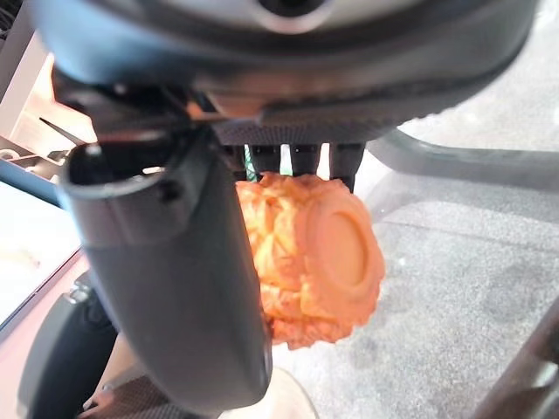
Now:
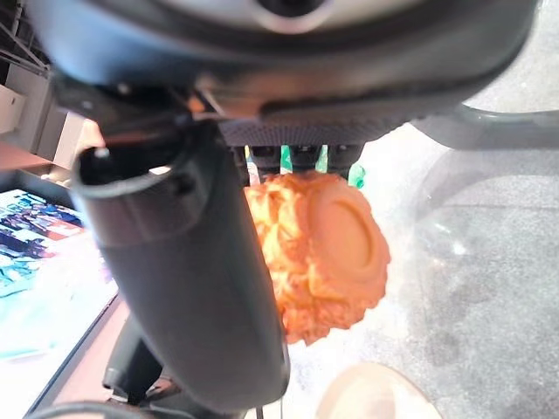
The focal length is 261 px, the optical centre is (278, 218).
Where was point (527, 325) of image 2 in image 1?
[433, 336]
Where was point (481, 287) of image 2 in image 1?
[401, 299]
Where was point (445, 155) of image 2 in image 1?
[387, 176]
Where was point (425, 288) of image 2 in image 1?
hidden
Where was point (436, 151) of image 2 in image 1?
[381, 171]
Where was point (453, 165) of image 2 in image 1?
[393, 186]
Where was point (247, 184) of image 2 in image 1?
hidden
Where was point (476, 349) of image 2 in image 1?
[391, 355]
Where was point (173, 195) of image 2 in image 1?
on the gripper
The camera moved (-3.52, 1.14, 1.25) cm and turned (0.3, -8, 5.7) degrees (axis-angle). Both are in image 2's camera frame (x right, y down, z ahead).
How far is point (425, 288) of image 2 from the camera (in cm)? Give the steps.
In image 1: hidden, so can't triangulate
Depth ≈ 57.9 cm
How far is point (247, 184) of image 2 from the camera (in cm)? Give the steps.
In image 1: hidden, so can't triangulate
Depth ≈ 12.9 cm
